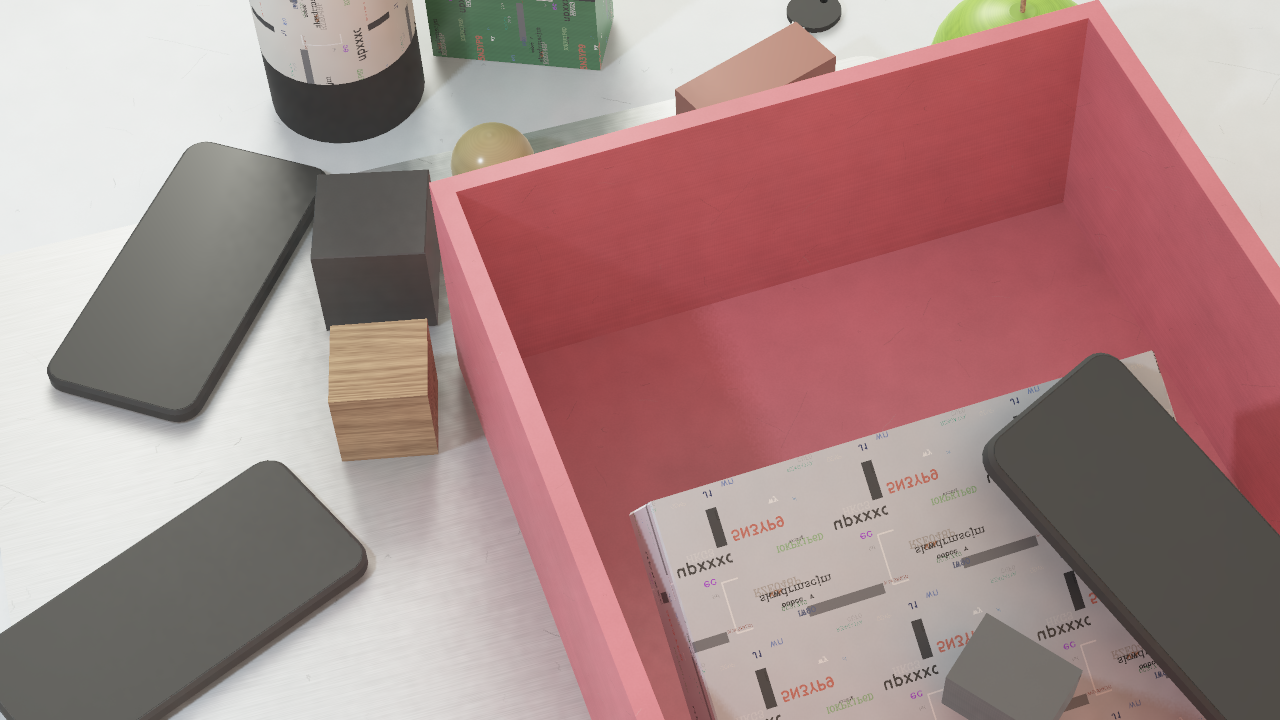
Judge whether the block at (1008,677) lies more than 200 cm away from the camera. Reply YES or NO.
NO
Is it the case that the surface at (967,475) lies farther from the camera than the surface at (23,396)? Reply YES or NO.
NO
Can you tell how far the phone at (188,282) is from the camera? Report lengths in centimetres.
111.2 cm
Measure how far the cube at (375,248) and the block at (1008,677) are from each other. Report lengths in centimetres.
36.8 cm
Between the surface at (753,464) and the phone at (188,282), what's the distance? Report lengths in centimetres.
27.8 cm
how far apart the surface at (508,635) and the surface at (54,513)
Report lengths in centimetres.
21.0 cm
Which is closest to the camera between the surface at (1211,498) and the surface at (1087,197)?
The surface at (1211,498)
